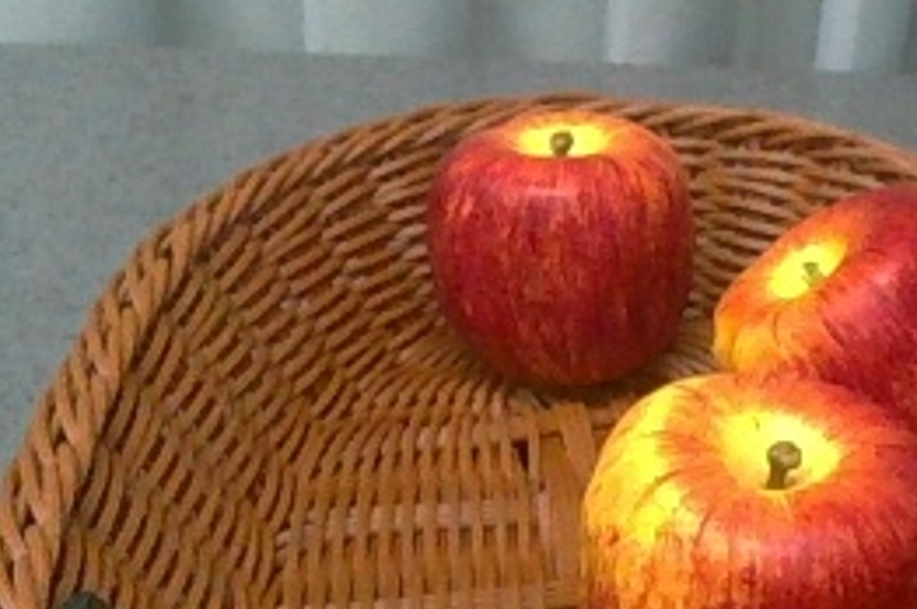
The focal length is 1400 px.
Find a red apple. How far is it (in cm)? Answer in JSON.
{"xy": [561, 225], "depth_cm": 34.0}
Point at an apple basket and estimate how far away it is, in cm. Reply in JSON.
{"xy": [320, 519], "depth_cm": 33.5}
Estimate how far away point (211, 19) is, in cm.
69.5
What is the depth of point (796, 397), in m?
0.267
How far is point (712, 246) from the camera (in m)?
0.412
